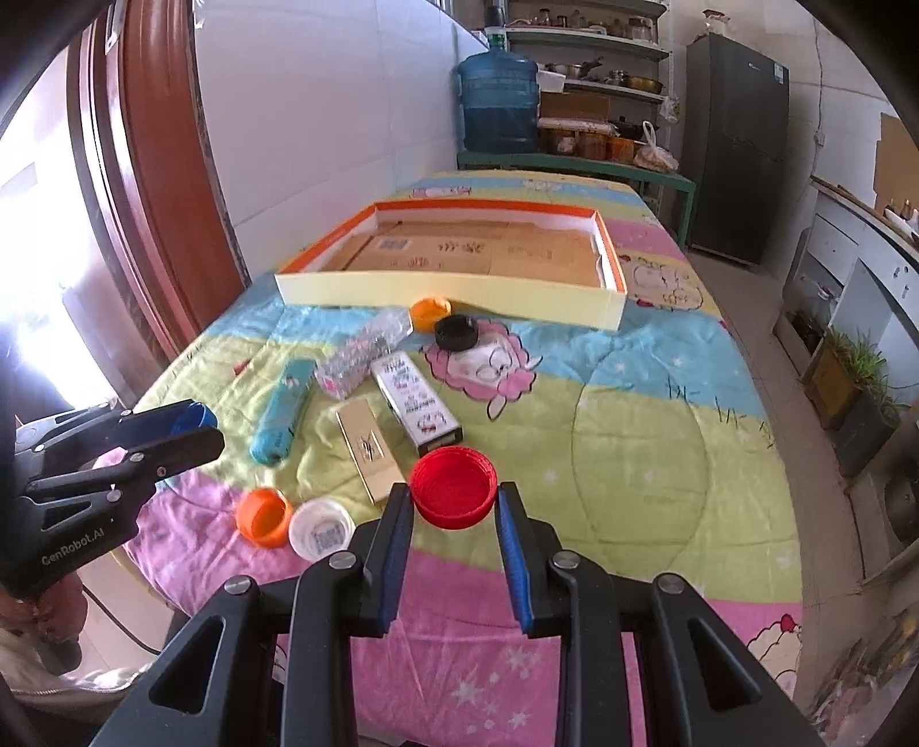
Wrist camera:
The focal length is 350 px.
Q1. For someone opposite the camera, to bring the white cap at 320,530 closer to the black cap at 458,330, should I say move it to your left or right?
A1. left

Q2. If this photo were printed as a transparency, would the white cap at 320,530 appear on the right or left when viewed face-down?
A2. right

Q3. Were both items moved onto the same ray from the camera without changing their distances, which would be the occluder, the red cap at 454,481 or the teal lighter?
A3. the red cap

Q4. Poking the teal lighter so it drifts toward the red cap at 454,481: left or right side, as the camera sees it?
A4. left

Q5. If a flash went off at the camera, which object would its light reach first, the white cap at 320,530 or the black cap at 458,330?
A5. the white cap

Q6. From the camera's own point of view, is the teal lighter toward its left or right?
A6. left

